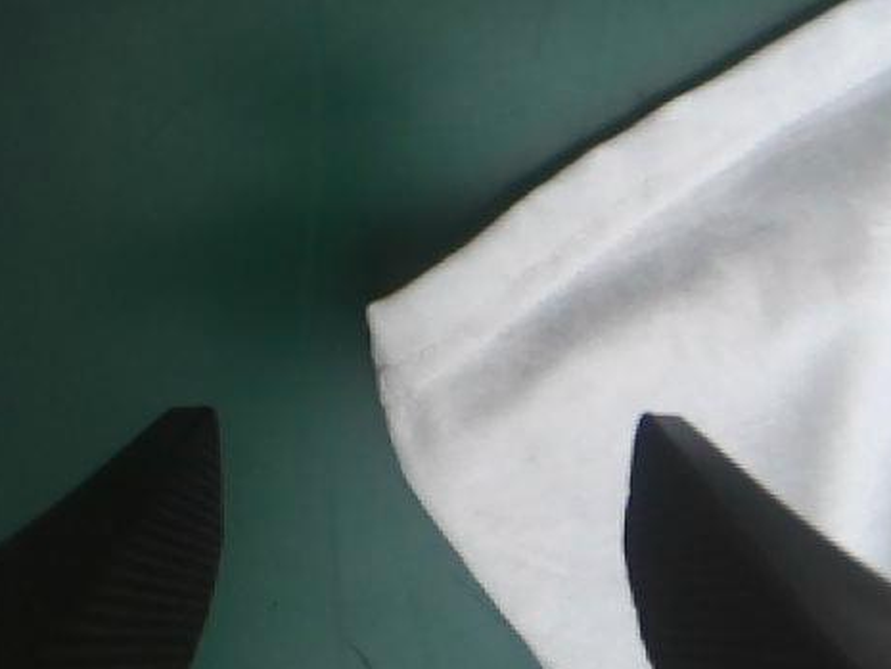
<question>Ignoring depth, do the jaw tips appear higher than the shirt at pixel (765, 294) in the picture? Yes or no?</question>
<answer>no</answer>
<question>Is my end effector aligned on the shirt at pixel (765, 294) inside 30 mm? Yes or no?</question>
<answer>no</answer>
